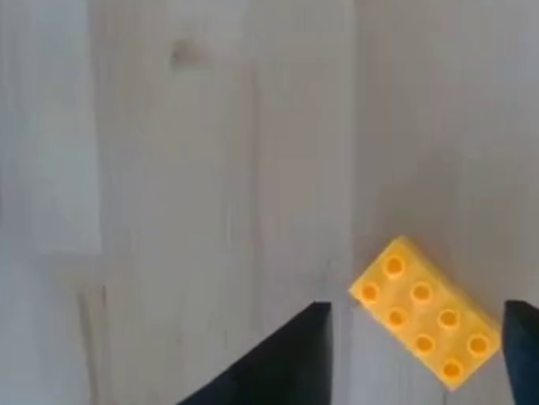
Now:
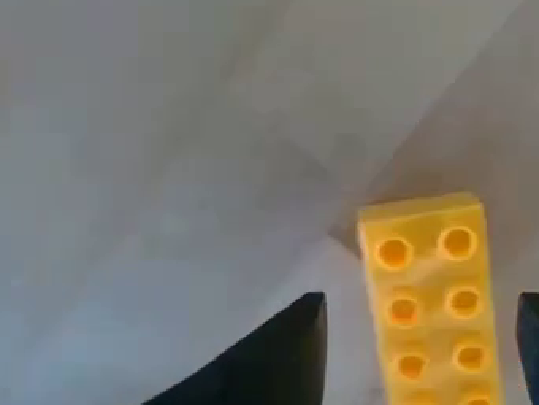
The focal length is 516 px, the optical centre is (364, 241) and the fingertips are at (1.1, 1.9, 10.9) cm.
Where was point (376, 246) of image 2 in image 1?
[360, 293]
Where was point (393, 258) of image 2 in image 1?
[372, 295]
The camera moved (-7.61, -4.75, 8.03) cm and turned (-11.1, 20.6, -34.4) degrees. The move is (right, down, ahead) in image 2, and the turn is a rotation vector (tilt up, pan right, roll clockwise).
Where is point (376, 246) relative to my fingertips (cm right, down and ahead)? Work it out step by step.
In image 1: (360, 293)
Lens distortion: small
With the camera's turn undone = (360, 293) rotated by (11.1, -20.6, 34.4) degrees = (176, 128)
Shift in x = 176 - 376 = -200 px
Pixels from centre = 176 - 364 = -188 px
Depth = (focal length * move right - pixels from centre * move ahead) / shift = (516 * (-7.61) - (-188) * 8.03) / (-200) = (-3926.76 - (-1509.64)) / (-200) = -2417.12 / (-200) = 12.1 cm
Right of the camera = (x - centre x) * depth / focal length = (376 - 364) * 12.1 / 516 = 0.3 cm
Down from the camera = (y - centre y) * depth / focal length = (246 - 241) * 12.1 / 516 = 0.1 cm
From the fingertips = (right, down, depth) - fingertips = (0.3, 0.1, 12.1) - (1.1, 1.9, 10.9) = (-0.8, -1.8, 1.2) cm
Would closing now pinch that exact spot? no
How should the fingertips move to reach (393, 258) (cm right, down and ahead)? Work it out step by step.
In image 1: (372, 295)
Lens distortion: small
With the camera's turn undone = (372, 295) rotated by (11.1, -20.6, 34.4) degrees = (186, 137)
Shift in x = 186 - 393 = -207 px
Pixels from centre = 186 - 364 = -178 px
Depth = (focal length * move right - pixels from centre * move ahead) / shift = (516 * (-7.61) - (-178) * 8.03) / (-207) = (-3926.76 - (-1429.34)) / (-207) = -2497.42 / (-207) = 12.1 cm
Right of the camera = (x - centre x) * depth / focal length = (393 - 364) * 12.1 / 516 = 0.7 cm
Down from the camera = (y - centre y) * depth / focal length = (258 - 241) * 12.1 / 516 = 0.4 cm
From the fingertips = (right, down, depth) - fingertips = (0.7, 0.4, 12.1) - (1.1, 1.9, 10.9) = (-0.4, -1.5, 1.2) cm
Would closing now pinch that exact spot? no
